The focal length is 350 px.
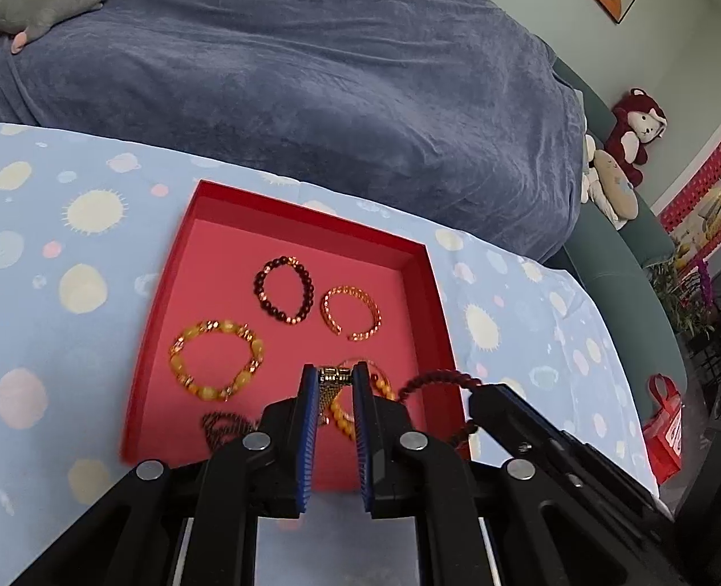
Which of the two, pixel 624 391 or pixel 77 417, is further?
pixel 624 391

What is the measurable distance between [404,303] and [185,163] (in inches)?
11.74

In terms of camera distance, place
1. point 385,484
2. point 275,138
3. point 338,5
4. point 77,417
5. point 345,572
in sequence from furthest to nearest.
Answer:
point 338,5
point 275,138
point 345,572
point 77,417
point 385,484

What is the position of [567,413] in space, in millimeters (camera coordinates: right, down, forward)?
(288, 167, 405)

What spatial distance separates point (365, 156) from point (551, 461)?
2.682ft

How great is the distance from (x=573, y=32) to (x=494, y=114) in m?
1.07

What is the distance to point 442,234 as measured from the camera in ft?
1.64

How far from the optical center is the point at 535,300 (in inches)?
20.69

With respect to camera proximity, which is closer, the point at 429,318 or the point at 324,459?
the point at 324,459

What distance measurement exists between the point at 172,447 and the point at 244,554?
19.3cm

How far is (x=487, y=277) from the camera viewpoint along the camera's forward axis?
49.0 centimetres

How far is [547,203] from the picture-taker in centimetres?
107.4

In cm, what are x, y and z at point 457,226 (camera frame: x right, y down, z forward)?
(29.6, -20.1, 102.9)

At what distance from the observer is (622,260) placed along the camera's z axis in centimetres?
115.7

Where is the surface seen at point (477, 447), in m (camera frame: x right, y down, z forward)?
(0.117, 0.151, 0.310)

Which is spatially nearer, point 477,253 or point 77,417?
point 77,417

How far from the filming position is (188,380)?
0.22 m

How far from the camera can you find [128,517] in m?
0.05

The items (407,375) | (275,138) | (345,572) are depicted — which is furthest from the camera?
(275,138)

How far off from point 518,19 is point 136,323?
1.93 m

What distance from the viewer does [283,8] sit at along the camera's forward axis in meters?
0.79

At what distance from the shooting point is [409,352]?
0.34 m

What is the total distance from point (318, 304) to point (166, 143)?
0.64 metres
